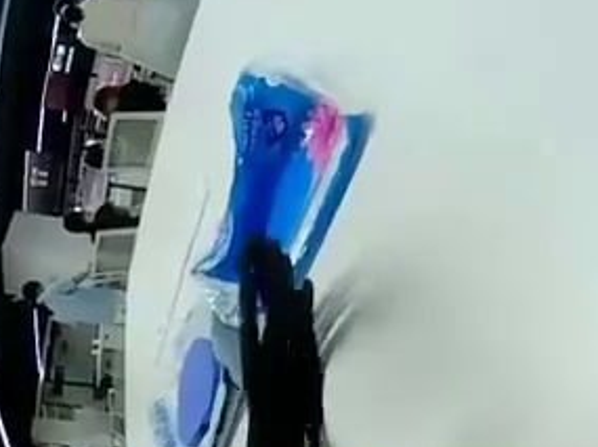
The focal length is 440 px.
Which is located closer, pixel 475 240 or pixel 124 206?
pixel 475 240

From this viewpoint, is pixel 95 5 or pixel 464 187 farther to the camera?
pixel 95 5

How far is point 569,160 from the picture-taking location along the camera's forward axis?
0.120 meters

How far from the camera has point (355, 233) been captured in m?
0.228

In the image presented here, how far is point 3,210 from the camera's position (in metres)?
4.796

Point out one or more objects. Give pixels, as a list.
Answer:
- coiled black cable [280,357]

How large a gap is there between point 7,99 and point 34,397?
12.696 feet

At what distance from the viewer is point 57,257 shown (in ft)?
16.402

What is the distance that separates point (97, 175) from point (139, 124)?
1.088m

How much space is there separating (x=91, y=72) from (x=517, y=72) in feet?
11.311

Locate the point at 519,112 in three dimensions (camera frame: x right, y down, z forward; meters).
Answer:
(0.079, -0.041, 0.141)

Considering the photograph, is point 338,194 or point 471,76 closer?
point 471,76

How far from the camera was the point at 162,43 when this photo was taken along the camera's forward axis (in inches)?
57.18

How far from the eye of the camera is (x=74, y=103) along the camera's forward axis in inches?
119.97

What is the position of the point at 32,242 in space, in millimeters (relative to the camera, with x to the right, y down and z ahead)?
(-3385, 190, 4900)

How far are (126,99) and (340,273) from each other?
107.72 inches

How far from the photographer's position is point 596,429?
9.3 cm

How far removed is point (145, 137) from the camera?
2653 mm
